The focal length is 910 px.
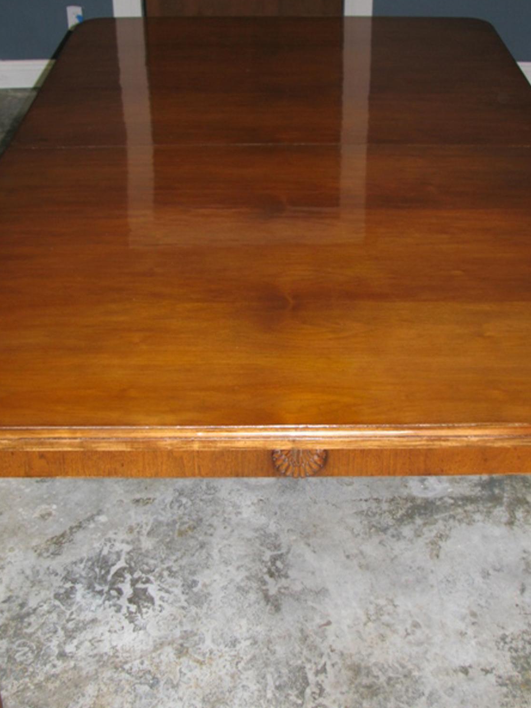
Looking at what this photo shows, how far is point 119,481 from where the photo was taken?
2.16m

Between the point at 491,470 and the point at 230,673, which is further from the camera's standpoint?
the point at 230,673

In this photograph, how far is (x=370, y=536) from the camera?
6.50 ft

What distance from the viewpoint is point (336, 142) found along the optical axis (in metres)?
2.05

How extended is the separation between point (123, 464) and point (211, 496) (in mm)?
859

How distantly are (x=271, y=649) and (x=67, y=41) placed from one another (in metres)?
1.90

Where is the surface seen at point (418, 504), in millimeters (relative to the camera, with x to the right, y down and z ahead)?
(351, 344, 2077)

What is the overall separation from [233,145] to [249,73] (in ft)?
1.60

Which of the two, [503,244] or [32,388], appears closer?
[32,388]

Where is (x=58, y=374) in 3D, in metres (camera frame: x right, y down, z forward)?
(-0.29, 0.03, 1.30)

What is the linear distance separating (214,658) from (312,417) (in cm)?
73

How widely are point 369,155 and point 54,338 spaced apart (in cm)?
92

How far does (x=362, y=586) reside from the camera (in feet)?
6.11

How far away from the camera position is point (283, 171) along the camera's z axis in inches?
75.5

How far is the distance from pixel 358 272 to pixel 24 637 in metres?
0.95

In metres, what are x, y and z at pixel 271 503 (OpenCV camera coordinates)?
(0.02, 0.34, 2.08)

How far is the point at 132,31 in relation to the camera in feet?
9.13

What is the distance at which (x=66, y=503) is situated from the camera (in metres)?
2.10

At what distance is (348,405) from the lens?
4.02 feet

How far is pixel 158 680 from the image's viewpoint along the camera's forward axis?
5.52 ft

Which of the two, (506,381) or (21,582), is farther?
(21,582)

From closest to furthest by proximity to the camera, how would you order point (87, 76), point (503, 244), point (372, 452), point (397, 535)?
point (372, 452)
point (503, 244)
point (397, 535)
point (87, 76)

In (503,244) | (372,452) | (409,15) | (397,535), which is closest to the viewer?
(372,452)
